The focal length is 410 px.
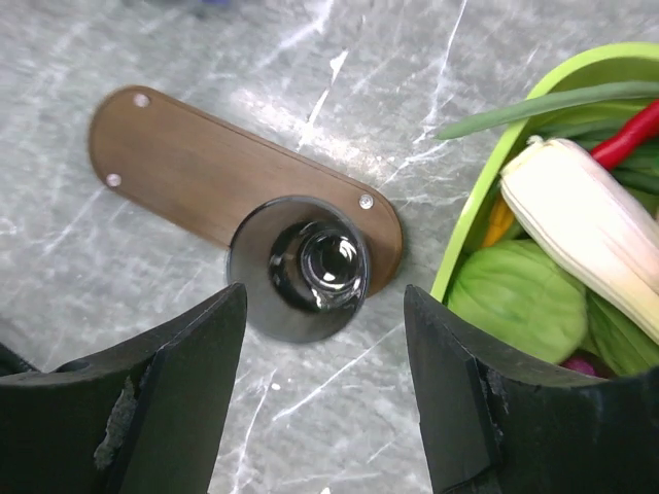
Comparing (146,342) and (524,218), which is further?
(524,218)

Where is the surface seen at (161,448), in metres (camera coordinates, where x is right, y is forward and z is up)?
(-0.035, 0.080, -0.041)

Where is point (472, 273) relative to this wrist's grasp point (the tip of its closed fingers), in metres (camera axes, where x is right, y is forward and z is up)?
(0.092, 0.109, 0.000)

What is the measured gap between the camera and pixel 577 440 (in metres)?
0.05

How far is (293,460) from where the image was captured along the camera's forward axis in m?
0.38

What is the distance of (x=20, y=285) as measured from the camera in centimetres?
43.0

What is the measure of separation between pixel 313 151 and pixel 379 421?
0.24 metres

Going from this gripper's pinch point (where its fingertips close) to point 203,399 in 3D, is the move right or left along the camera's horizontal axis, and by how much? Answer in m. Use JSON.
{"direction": "left", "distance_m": 0.029}

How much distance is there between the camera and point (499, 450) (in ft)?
0.21

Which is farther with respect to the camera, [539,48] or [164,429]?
[539,48]

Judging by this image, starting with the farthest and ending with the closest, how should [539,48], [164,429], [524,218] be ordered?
[539,48] → [524,218] → [164,429]

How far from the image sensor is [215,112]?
0.38 metres

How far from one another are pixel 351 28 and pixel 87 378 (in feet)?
1.16

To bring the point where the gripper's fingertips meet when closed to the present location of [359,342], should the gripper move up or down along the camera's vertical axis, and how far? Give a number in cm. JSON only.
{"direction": "down", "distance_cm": 6.7}

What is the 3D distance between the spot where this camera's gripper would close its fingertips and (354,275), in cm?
17.2

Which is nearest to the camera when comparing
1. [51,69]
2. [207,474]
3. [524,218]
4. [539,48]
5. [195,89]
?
[207,474]

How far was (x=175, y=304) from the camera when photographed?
0.39 m

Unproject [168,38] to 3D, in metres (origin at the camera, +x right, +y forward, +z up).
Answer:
(-0.160, 0.381, 0.196)

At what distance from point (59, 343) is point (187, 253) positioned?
0.18 m

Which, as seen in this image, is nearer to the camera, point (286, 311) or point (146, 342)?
point (146, 342)

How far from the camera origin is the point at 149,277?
15.63 inches

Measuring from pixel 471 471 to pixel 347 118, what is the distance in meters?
0.31

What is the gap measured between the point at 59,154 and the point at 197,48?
0.601ft

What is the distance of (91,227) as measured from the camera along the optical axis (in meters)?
0.41

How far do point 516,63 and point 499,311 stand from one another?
20.9 centimetres

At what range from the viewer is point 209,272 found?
1.257ft

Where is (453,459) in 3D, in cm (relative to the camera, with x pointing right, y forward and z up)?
(2.5, 8.5, -4.5)
